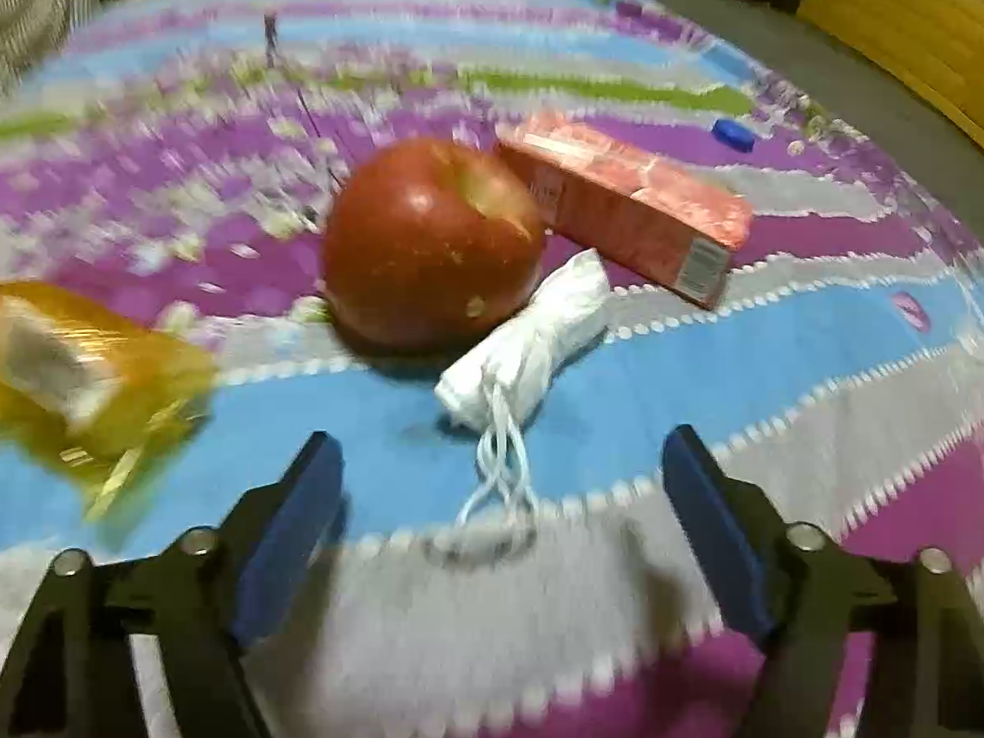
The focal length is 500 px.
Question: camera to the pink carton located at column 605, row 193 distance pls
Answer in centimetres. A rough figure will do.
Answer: 23cm

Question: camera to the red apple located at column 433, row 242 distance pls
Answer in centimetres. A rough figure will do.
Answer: 15cm

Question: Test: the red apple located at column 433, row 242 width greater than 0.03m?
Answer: Yes

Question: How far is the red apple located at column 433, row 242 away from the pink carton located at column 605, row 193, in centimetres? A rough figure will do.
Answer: 11cm

